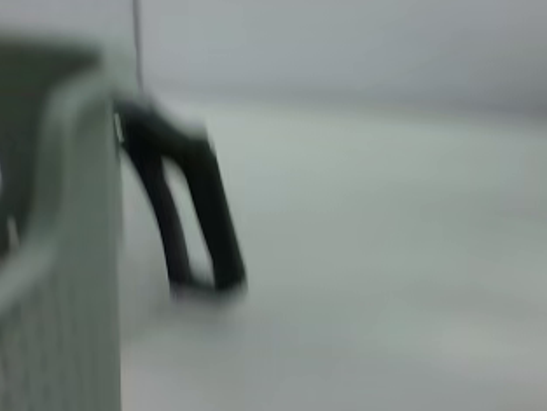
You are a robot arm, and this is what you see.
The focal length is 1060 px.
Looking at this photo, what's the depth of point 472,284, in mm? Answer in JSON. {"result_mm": 598}
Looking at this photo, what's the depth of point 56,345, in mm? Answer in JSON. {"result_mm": 300}
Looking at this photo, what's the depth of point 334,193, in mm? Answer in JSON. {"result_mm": 725}
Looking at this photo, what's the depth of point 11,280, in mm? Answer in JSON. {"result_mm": 258}
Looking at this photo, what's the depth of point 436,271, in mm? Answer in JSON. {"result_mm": 613}
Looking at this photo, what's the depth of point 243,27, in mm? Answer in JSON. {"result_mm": 926}
